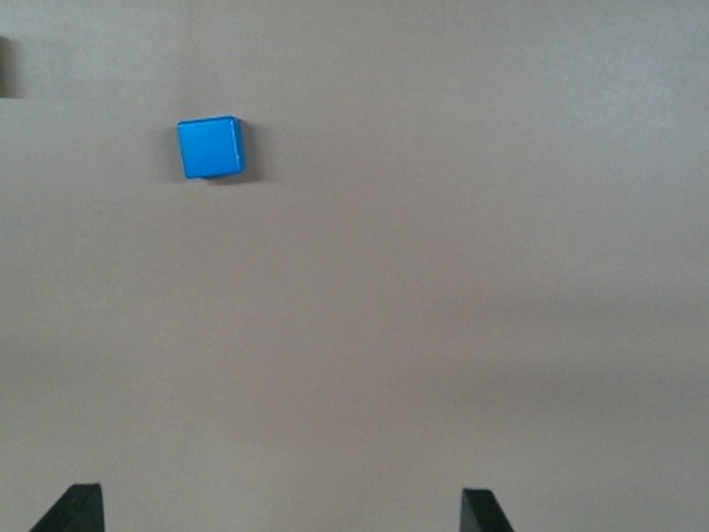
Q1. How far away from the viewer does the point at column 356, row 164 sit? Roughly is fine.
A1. 0.59 m

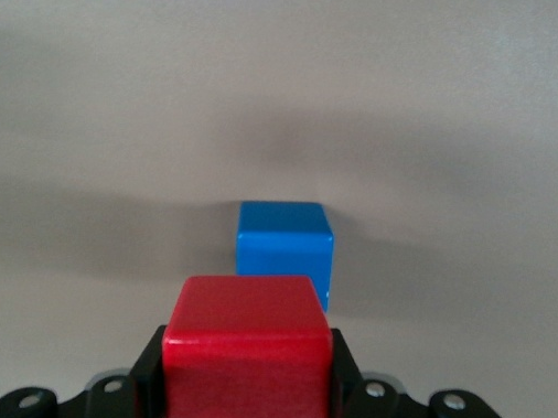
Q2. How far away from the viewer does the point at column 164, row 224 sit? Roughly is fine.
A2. 0.26 m

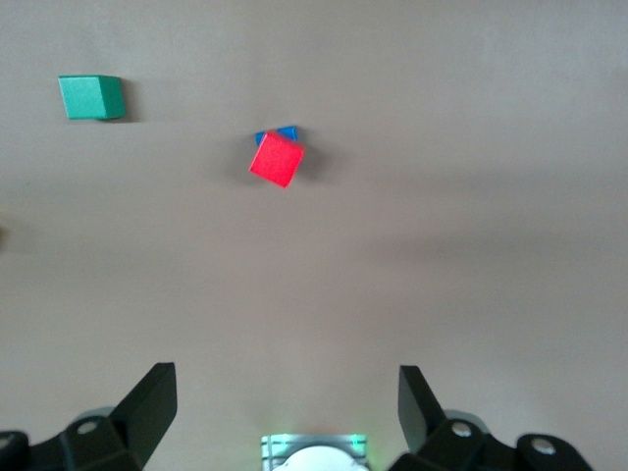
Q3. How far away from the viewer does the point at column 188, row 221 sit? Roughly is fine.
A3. 0.56 m

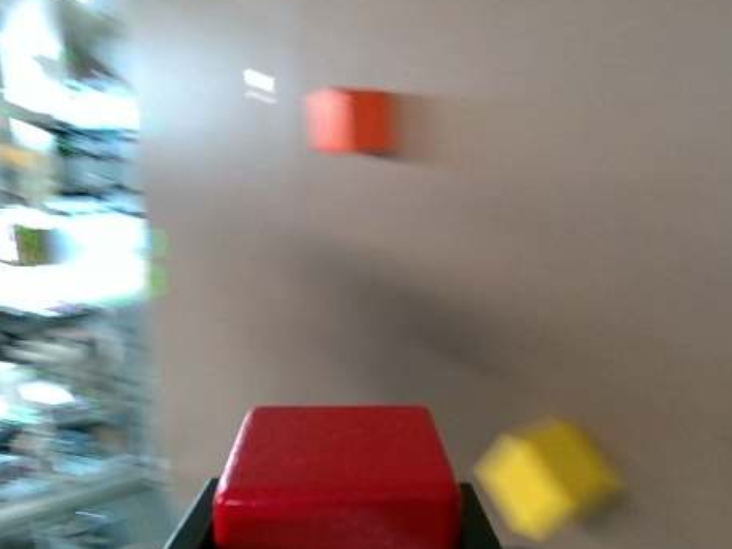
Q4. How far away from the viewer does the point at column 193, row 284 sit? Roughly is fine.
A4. 1.04 m

